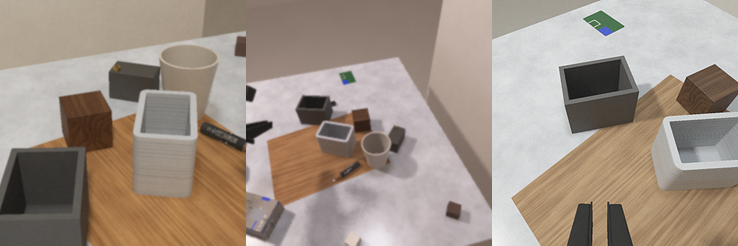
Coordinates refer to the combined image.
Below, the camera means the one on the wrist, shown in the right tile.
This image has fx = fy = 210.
Input: The cube — how much sideways and how much up or down to line up, in mm? No need to be exact.
Output: 145 mm to the right, 1 mm up.
Input: In the approach direction, what's the distance between the fingertips and the cube, in mm? No need to be exact.
Output: Approx. 200 mm.
Input: Determine whether the bin at (704,147) is within 600 mm of the end-effector fingertips. (yes/no)
Output: Yes.
